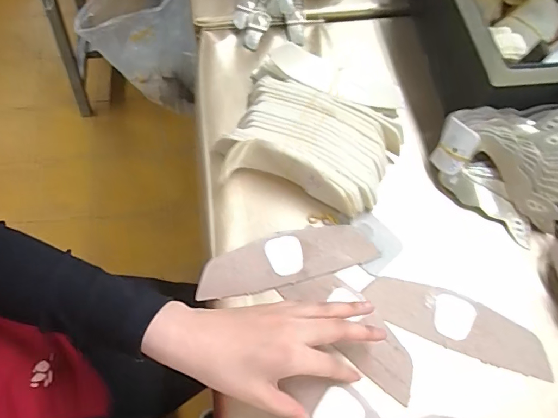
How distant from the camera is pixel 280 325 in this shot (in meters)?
0.348

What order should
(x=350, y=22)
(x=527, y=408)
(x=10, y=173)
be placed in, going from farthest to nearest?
(x=10, y=173) → (x=350, y=22) → (x=527, y=408)

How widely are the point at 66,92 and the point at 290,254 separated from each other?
1115 mm

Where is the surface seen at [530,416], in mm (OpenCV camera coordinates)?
(214, 178, 391)

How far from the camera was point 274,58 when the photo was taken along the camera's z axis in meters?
0.485

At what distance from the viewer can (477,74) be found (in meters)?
0.504

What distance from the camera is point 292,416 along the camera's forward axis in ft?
1.145

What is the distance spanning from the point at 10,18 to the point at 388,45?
4.899 feet

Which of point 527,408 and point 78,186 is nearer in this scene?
point 527,408

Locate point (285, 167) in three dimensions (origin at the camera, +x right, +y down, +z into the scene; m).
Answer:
(0.006, -0.042, 0.450)

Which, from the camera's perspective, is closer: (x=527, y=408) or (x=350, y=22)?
(x=527, y=408)

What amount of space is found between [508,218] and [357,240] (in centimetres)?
15.6

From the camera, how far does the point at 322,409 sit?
0.363 meters

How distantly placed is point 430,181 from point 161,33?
0.476 meters

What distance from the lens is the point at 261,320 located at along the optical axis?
0.351 m

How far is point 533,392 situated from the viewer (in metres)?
0.398

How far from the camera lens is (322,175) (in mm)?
436

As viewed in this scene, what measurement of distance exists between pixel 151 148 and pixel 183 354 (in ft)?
3.383

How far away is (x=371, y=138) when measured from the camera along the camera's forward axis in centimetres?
45.8

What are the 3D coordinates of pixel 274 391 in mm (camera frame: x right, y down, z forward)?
(-4, 141, 339)

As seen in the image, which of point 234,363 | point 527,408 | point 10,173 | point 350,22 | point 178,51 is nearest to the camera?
point 234,363

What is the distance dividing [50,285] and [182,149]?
939 mm

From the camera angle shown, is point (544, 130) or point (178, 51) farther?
point (178, 51)
